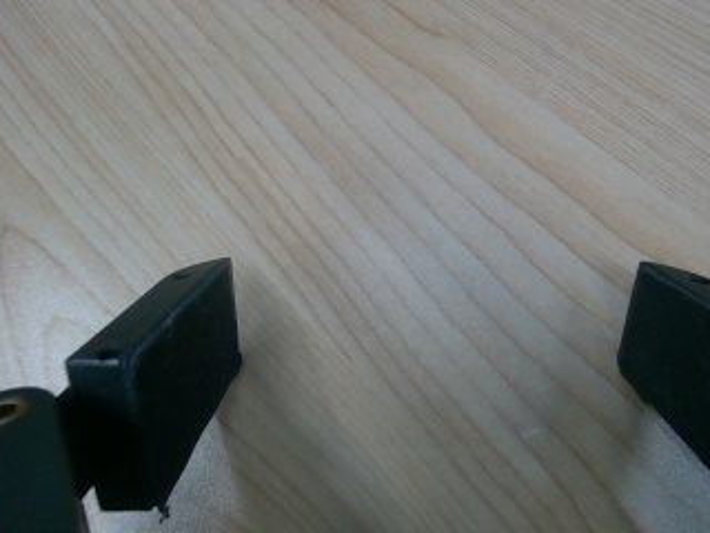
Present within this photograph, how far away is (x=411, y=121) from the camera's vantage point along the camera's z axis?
5.62 inches

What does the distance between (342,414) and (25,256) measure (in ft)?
0.312

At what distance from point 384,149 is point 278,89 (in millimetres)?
40

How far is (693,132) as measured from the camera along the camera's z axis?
138mm

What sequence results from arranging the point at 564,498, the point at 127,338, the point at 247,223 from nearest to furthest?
the point at 127,338
the point at 564,498
the point at 247,223

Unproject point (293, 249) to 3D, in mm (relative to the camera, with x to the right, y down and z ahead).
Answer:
(-16, -4, 126)

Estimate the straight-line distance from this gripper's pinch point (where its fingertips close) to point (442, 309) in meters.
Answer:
0.011

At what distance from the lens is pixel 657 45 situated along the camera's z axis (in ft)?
0.500

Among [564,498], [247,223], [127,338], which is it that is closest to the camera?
[127,338]

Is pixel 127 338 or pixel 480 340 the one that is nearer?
pixel 127 338

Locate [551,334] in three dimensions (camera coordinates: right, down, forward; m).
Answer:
(0.048, 0.017, 0.116)

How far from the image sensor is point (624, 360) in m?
0.105

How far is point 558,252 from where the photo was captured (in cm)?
12.5

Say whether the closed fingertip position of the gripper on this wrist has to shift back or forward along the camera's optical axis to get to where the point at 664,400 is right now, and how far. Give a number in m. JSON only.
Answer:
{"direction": "back", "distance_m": 0.035}

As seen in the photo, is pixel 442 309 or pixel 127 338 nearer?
pixel 127 338

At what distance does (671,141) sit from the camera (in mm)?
137

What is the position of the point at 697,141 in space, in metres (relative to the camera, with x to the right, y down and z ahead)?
(0.102, -0.037, 0.137)

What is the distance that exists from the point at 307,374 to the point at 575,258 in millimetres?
75

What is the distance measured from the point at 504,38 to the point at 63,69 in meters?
0.144

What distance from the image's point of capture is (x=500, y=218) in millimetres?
128

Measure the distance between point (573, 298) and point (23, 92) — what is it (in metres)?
0.177

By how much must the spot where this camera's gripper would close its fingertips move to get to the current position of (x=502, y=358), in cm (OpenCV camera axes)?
(2.1, 1.6, 0.2)

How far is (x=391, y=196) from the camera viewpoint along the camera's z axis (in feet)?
0.435

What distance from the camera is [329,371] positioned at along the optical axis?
11.5 centimetres

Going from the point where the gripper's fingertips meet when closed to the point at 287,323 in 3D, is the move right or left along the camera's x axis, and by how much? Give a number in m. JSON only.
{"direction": "left", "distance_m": 0.032}

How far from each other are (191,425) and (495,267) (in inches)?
3.21
